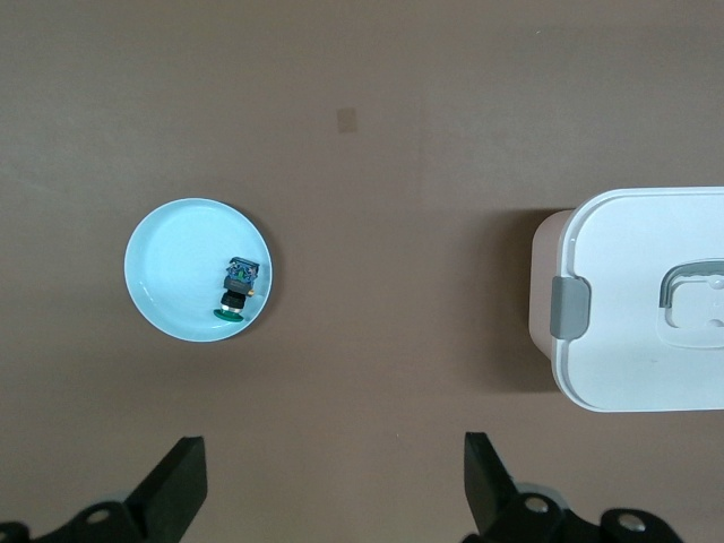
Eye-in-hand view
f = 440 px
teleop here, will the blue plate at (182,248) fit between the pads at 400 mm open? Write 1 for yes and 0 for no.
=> 1
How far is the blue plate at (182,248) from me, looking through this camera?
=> about 22.4 in
